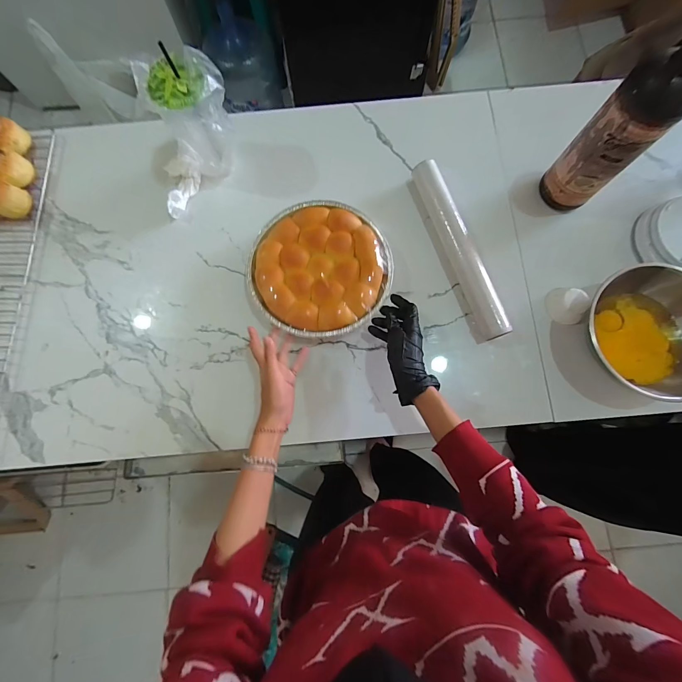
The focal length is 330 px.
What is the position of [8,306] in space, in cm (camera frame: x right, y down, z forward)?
(-54.2, -5.7, 54.3)

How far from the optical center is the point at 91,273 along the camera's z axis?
1.846 feet

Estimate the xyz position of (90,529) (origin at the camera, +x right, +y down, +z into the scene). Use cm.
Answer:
(-91.5, 68.8, 121.7)

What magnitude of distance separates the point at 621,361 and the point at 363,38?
1312mm

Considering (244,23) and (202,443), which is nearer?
(202,443)

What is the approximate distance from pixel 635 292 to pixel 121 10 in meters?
1.71

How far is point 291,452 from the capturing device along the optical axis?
62.3 centimetres

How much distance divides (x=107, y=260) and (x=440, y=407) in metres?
0.58

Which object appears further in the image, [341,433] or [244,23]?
[244,23]

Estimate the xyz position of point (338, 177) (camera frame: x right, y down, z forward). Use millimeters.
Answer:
(-4, -289, 591)

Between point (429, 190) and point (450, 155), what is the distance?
11.1cm

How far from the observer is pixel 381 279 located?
509 mm

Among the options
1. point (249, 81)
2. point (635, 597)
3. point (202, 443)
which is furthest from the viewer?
point (249, 81)

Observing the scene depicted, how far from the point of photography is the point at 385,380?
519mm

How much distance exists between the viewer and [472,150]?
59.1cm

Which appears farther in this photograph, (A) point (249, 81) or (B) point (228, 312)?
(A) point (249, 81)

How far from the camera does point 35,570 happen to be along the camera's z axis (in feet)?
3.90

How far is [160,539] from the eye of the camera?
1223mm

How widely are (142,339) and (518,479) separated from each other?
56.5cm

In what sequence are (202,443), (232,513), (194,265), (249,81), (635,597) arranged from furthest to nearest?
(249,81) → (194,265) → (202,443) → (232,513) → (635,597)

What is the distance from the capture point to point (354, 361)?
0.53 m

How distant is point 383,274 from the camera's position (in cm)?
51.3

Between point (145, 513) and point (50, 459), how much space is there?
3.012 ft
